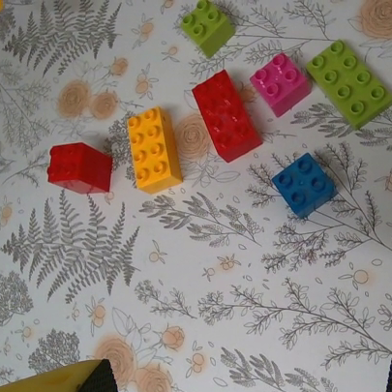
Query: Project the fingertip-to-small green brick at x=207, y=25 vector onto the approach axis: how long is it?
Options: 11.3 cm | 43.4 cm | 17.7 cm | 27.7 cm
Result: 27.7 cm
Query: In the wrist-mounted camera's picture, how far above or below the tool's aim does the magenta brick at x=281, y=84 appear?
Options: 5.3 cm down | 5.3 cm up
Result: 5.3 cm up
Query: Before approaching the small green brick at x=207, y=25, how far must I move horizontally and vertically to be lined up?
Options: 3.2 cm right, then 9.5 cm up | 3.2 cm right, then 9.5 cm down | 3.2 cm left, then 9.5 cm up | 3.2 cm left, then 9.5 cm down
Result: 3.2 cm left, then 9.5 cm up
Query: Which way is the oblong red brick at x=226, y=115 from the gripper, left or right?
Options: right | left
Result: left
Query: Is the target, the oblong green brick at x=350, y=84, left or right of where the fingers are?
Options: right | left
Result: right
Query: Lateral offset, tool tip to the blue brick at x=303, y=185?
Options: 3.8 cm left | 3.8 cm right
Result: 3.8 cm right
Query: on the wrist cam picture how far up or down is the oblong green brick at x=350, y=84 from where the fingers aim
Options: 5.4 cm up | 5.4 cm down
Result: 5.4 cm up
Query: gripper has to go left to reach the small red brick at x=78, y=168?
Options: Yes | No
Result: Yes
